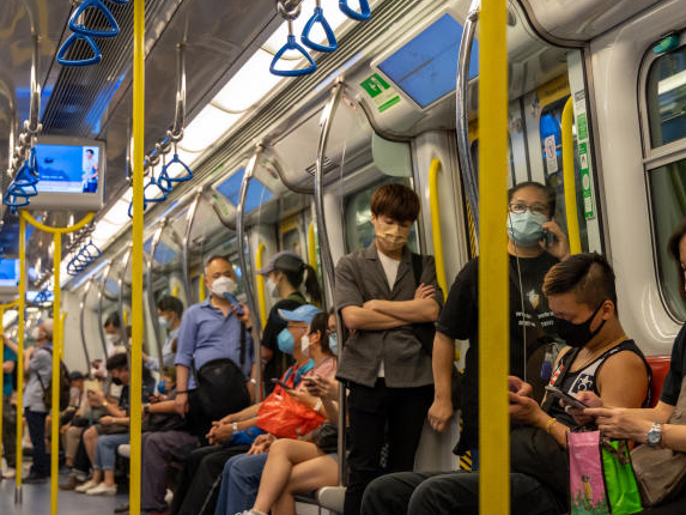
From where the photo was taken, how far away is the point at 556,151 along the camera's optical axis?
4.45 m

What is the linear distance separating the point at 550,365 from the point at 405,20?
2.10 metres

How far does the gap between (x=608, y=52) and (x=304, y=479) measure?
8.35ft

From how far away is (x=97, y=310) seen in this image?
51.8ft

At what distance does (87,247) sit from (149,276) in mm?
3805

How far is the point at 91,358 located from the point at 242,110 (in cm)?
919

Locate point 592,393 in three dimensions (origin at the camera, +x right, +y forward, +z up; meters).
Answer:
(0.70, 2.91, -0.38)

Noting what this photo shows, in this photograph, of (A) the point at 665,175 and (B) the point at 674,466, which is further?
(A) the point at 665,175

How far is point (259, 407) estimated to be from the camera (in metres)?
6.13

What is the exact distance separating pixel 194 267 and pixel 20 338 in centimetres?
153

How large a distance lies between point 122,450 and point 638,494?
22.2 feet

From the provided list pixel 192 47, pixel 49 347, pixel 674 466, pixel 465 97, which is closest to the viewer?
pixel 674 466

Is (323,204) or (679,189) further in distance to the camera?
(323,204)

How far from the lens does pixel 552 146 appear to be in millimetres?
4468

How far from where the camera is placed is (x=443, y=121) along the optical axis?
5.09 m

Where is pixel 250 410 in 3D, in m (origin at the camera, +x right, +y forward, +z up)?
(-0.55, 6.42, -0.92)

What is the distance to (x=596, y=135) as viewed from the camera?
4.23 metres

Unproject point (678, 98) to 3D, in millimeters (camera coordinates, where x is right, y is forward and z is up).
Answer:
(1266, 3951, 601)

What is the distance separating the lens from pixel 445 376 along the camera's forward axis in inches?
176

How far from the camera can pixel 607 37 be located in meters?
4.13

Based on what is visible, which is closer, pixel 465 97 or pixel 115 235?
pixel 465 97

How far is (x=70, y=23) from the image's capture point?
14.8 feet

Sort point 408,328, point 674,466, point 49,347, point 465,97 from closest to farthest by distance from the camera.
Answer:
point 674,466, point 465,97, point 408,328, point 49,347
